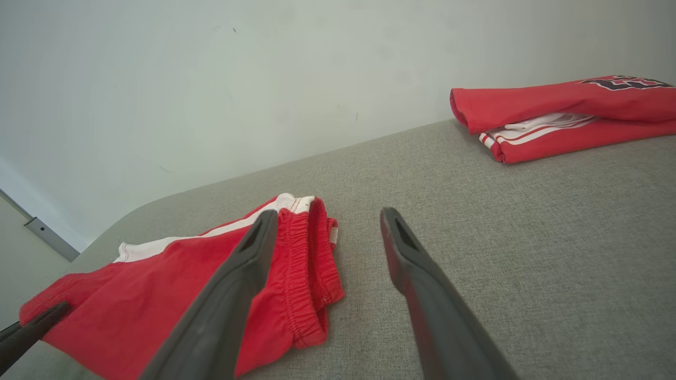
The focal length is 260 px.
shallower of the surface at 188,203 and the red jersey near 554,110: red jersey near 554,110
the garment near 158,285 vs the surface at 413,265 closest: surface at 413,265
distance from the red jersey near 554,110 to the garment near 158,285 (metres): 0.418
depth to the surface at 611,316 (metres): 0.134
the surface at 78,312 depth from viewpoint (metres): 0.211
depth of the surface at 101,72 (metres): 0.579
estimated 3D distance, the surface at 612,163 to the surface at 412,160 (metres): 0.178
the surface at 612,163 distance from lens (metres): 0.212
